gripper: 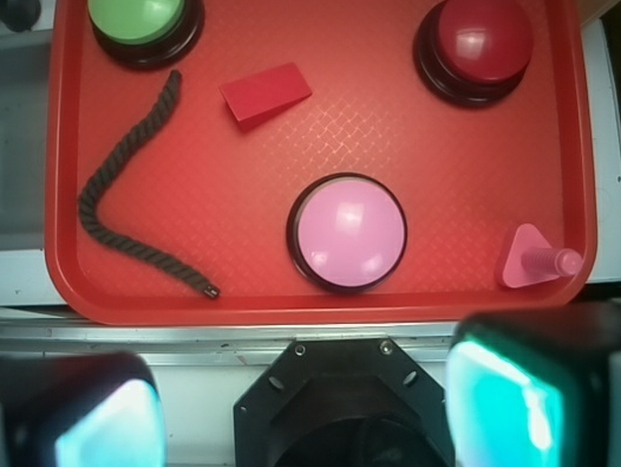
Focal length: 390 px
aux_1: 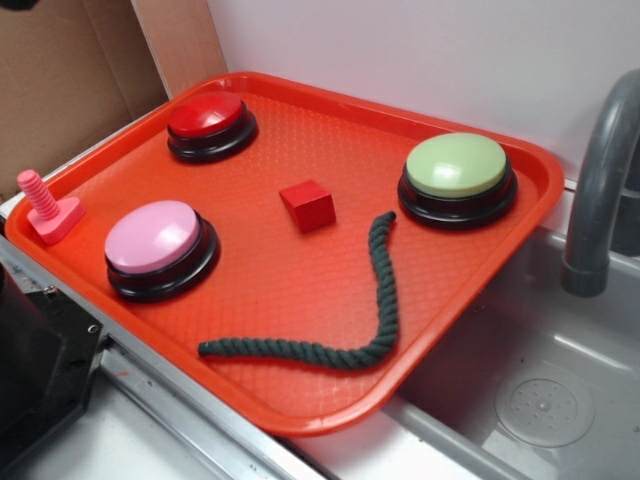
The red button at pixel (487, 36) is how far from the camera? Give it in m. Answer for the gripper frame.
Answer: 0.267m
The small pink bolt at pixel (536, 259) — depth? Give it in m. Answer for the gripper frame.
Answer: 0.269m
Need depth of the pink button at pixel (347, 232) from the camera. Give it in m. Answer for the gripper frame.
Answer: 0.256m
